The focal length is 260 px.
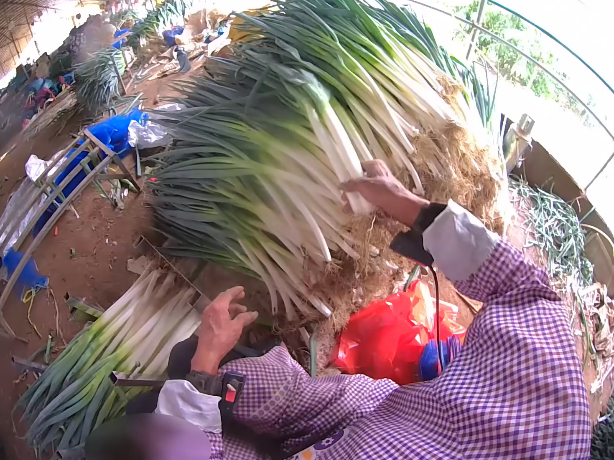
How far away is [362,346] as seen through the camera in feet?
2.713

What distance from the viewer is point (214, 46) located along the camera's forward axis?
6.246ft

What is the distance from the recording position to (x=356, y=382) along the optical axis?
449 millimetres

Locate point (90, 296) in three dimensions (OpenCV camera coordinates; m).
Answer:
(-1.029, 0.323, 0.869)

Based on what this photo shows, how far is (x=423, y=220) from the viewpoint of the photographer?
13.24 inches

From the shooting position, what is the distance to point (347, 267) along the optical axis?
68.6 cm

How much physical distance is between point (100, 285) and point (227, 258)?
715mm

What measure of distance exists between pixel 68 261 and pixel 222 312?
1325 mm

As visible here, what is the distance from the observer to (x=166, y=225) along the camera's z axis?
1053mm

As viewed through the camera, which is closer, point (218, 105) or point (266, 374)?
point (266, 374)

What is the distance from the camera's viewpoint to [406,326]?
755 millimetres

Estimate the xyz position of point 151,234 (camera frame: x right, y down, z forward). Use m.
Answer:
(-0.745, 0.024, 1.075)

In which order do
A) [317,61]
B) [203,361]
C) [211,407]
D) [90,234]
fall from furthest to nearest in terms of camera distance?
1. [90,234]
2. [317,61]
3. [203,361]
4. [211,407]

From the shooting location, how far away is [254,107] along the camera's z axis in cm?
72.9

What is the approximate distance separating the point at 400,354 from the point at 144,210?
4.396ft

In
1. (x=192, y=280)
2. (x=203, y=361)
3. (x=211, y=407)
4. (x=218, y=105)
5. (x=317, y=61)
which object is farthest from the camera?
(x=192, y=280)

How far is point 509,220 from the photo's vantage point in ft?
3.434

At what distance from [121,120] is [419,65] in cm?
194.1

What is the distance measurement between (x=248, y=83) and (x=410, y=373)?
126.7 cm

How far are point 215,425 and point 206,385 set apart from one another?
0.072 m

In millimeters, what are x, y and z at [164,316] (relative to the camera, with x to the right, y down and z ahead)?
(-391, 240, 603)

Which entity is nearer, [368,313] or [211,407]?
[211,407]

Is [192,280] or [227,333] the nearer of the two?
[227,333]
